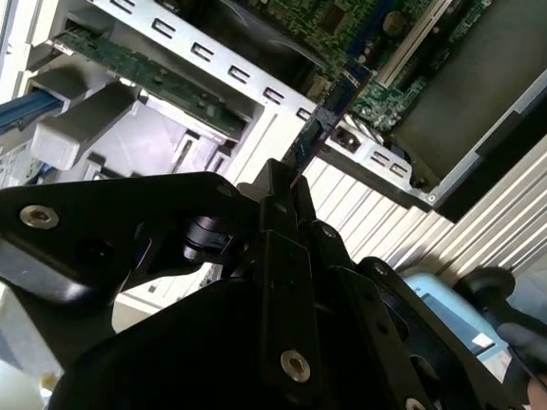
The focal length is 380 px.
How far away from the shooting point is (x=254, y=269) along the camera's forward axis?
0.09m

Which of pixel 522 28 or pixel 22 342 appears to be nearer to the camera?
pixel 22 342

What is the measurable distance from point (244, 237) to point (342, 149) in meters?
0.13

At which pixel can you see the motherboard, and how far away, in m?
[342, 10], 0.324 m

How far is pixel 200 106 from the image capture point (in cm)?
32.0

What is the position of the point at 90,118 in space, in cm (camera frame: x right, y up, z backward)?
(-14.3, 6.8, -29.0)

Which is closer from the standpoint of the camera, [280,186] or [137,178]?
[137,178]

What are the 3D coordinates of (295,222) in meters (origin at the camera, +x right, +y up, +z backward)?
(0.007, -0.005, -0.114)

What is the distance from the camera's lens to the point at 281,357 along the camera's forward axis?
6.4 centimetres

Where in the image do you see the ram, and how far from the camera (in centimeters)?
(328, 115), 14.7 centimeters

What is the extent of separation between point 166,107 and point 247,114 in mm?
82

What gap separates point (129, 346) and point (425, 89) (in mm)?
368

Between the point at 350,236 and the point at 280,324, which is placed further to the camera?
the point at 350,236

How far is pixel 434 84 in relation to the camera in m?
0.35

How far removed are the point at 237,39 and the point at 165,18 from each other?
40mm

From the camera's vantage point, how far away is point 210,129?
1.026 feet

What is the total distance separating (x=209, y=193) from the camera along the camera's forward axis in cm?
10.7

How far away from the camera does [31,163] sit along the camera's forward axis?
0.35 metres

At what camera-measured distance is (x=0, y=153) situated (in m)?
0.28
